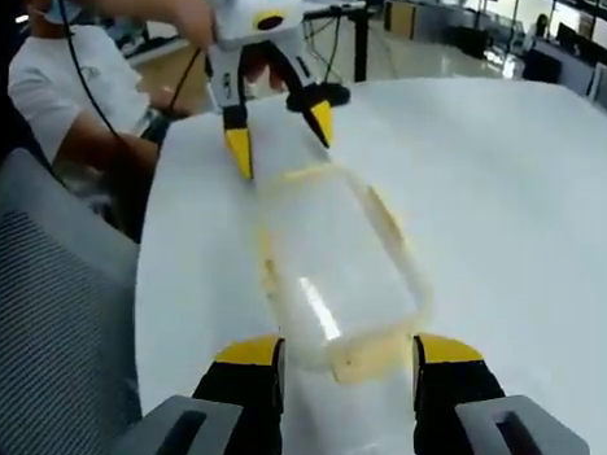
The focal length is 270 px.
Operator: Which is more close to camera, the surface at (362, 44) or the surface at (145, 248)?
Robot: surface at (145, 248)
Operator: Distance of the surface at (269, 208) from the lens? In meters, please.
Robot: 0.263
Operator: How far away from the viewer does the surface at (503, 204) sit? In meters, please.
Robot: 0.234
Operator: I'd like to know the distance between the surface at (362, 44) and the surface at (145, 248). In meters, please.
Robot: 0.703
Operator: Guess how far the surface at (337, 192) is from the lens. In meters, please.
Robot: 0.268
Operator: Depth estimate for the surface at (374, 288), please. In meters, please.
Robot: 0.198
